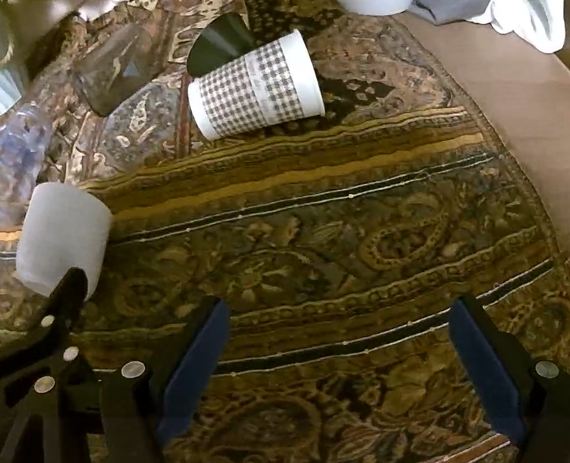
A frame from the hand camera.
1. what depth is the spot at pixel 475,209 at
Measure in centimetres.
20.8 cm
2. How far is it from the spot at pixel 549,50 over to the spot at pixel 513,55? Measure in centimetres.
6.7 cm
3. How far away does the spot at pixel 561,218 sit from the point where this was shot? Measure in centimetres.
19.1 cm
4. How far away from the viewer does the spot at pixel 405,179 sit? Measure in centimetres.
22.9 cm
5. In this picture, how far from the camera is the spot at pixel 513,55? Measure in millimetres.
295 mm
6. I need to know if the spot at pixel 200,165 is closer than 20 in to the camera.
yes
